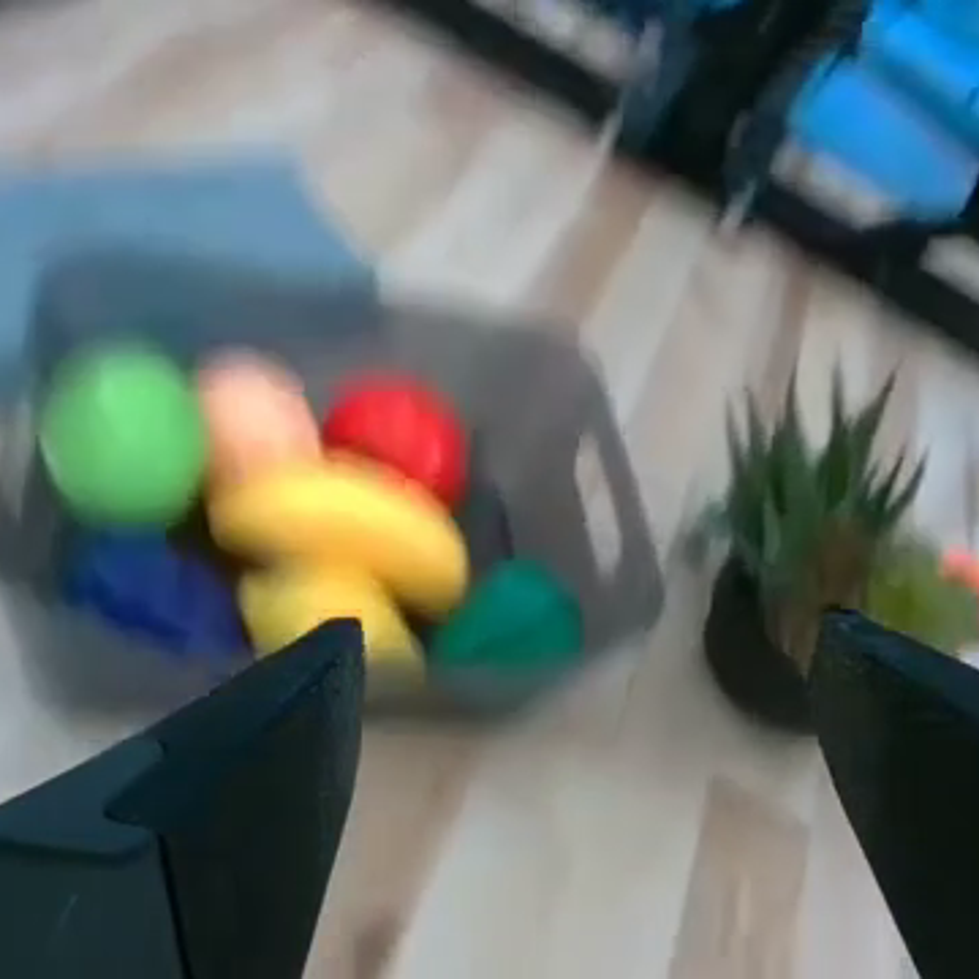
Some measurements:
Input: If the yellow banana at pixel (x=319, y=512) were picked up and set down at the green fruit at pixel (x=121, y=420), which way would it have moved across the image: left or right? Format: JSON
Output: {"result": "left"}
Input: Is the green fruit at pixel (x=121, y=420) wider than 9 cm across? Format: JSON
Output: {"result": false}
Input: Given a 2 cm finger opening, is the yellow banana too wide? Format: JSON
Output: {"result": true}
